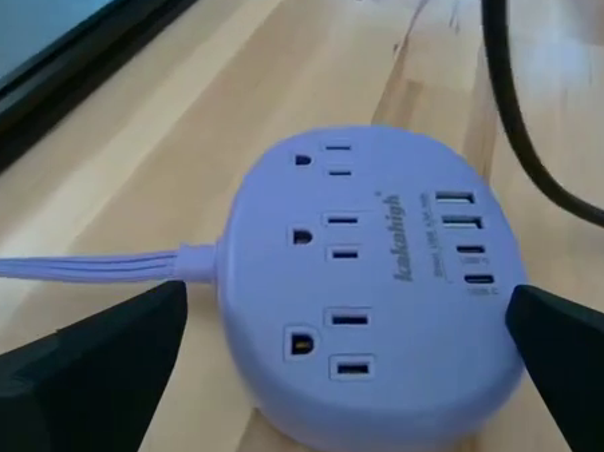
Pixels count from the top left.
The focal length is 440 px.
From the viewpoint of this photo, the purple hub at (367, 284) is 11.6cm away.
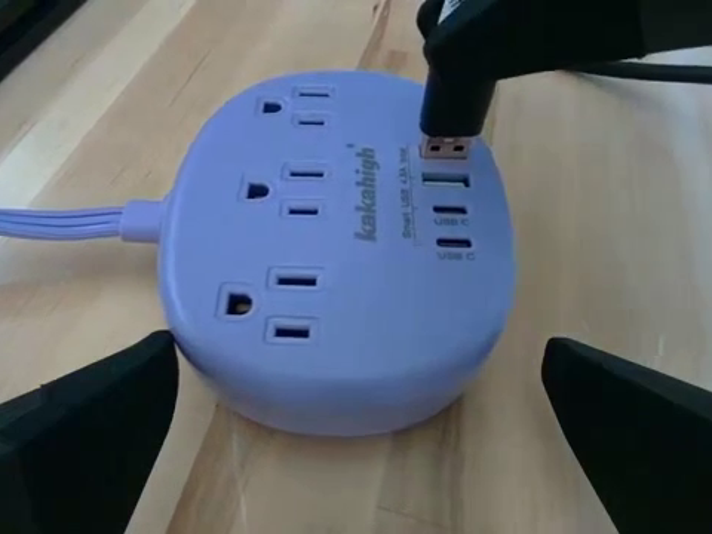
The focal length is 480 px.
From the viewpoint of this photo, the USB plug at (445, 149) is 12.2cm away.
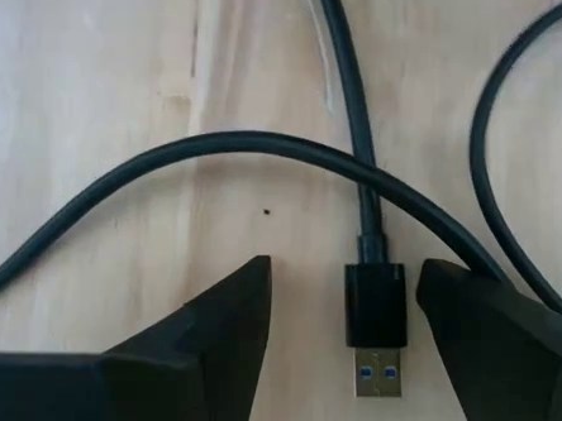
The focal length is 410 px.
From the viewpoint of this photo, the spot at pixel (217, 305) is 7.6cm away.
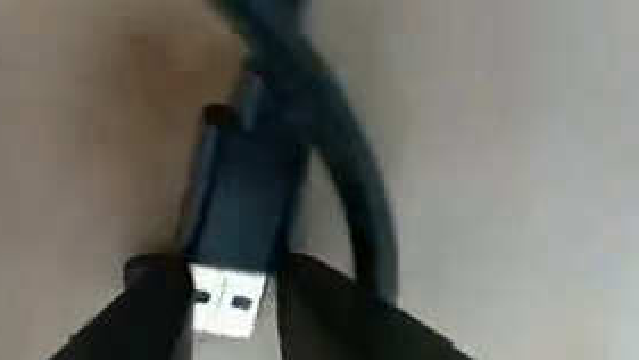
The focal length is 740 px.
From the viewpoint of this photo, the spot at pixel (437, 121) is 10.7cm away.
